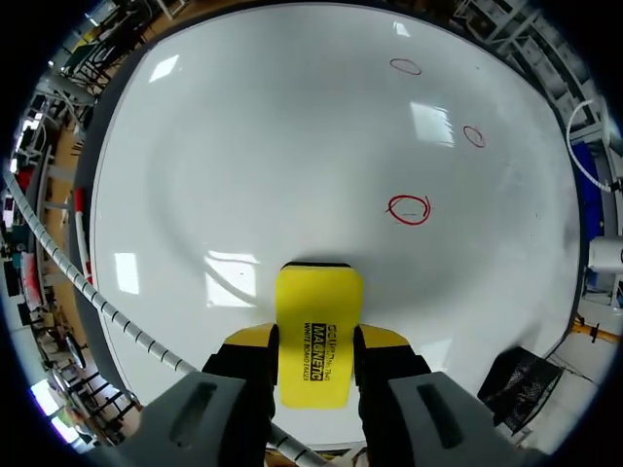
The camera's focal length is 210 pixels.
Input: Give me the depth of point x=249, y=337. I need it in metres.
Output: 0.086
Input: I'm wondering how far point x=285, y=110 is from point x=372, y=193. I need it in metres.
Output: 0.096
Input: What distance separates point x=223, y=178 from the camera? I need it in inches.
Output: 5.5
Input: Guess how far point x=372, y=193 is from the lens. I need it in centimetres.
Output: 14.2
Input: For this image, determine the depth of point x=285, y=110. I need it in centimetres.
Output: 14.1
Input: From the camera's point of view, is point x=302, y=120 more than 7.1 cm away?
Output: yes
